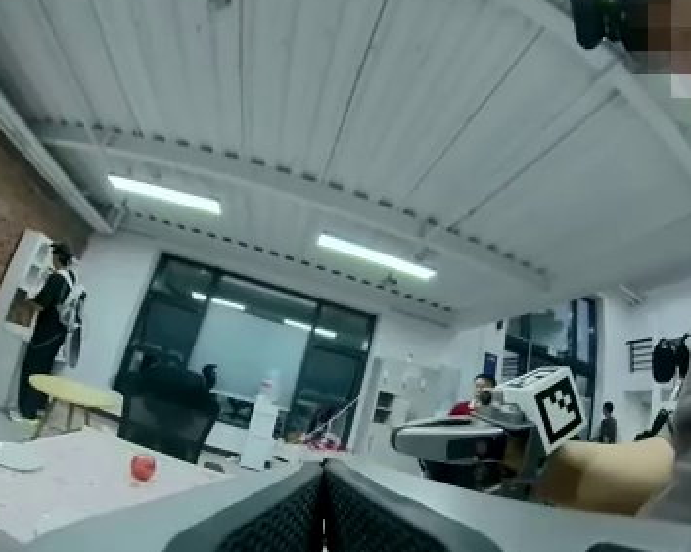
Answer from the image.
- Range to the table at (69, 490)? Roughly is fine. Don't use digits.
- forty-two centimetres
- Point (98, 464) closer than 130 centimetres to the lens?
- yes
- Using depth, how far is the table at (69, 490) from point (462, 290)? Roughly is fine. Don't use digits.
- four hundred forty centimetres
- distance point (231, 179) and point (108, 502)
Roughly is fine. Don't use digits.
- two hundred fifty-one centimetres
- point (108, 502) further from lens than point (357, 235)
- no
- how far away is point (357, 235) from point (535, 398)
Roughly is fine. Don't use digits.
- three hundred twenty-six centimetres
